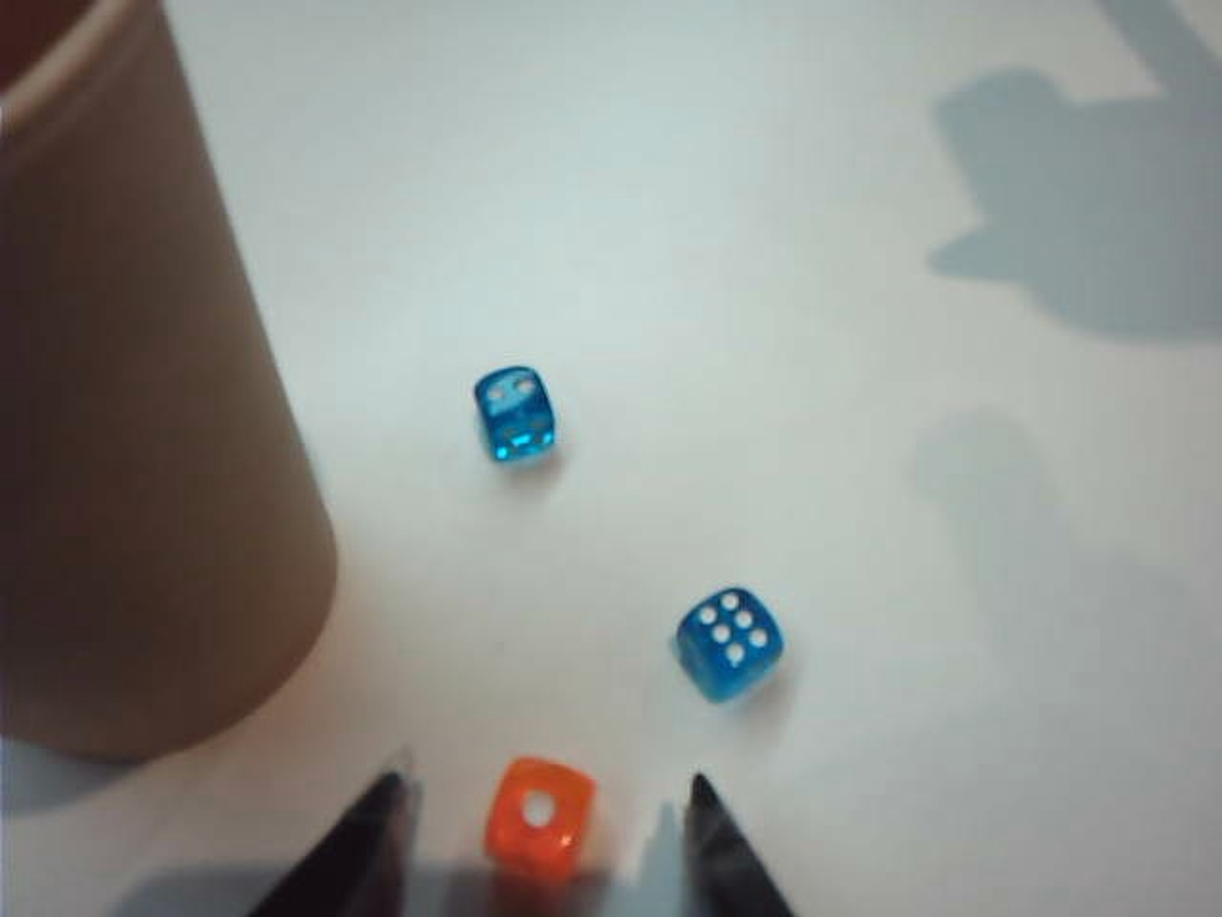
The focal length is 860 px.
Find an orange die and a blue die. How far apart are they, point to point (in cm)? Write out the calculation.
Orange die: at (545, 797), depth ~ 11.3 cm
Blue die: at (732, 644), depth ~ 12.0 cm
Offset in the image plane ~ 3.1 cm
Depth offset = 12.0 - 11.3 = 0.7 cm
Total distance = sqrt(offset in the image plane**2 + depth offset**2) = sqrt(3.1**2 + 0.7**2) = 3.2 cm
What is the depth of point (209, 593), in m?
0.100
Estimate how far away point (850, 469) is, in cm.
15.0
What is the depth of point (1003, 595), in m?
0.137
